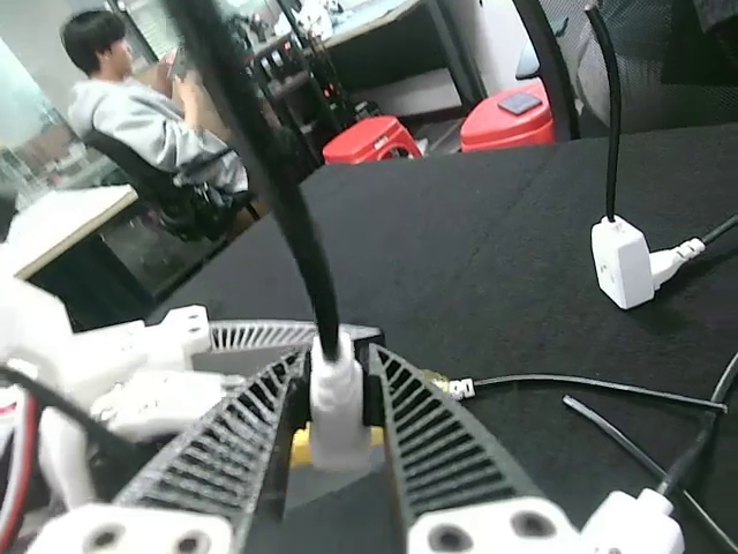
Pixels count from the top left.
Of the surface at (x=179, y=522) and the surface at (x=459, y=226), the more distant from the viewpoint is the surface at (x=459, y=226).
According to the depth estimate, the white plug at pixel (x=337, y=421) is twelve centimetres from the camera.
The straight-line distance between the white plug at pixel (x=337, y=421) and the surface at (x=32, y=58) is two hundred ninety-four centimetres.
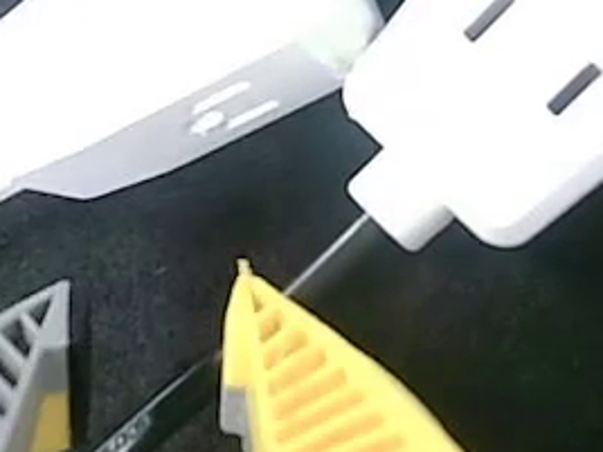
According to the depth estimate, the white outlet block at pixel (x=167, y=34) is twelve centimetres from the camera.
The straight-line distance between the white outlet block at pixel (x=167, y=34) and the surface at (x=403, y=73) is three centimetres.
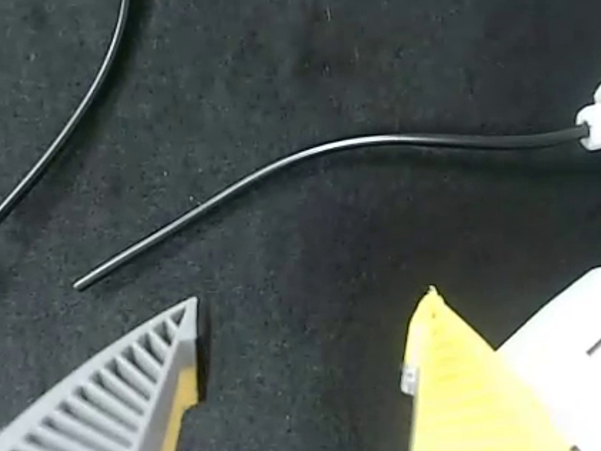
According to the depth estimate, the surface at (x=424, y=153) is seventeen centimetres from the camera.
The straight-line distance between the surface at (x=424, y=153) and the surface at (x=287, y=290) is five centimetres.
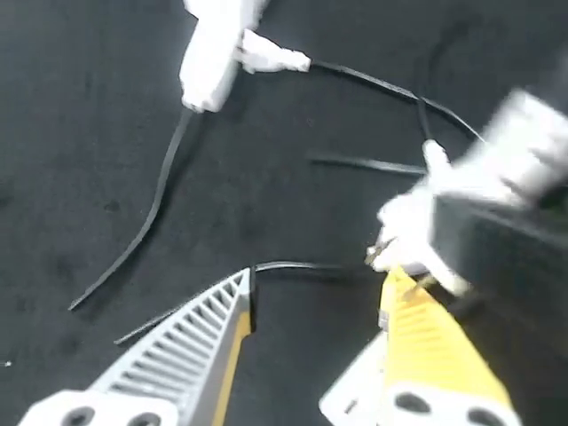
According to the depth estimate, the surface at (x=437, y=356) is nine centimetres from the camera.
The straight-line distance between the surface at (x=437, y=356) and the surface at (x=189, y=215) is seventeen centimetres.
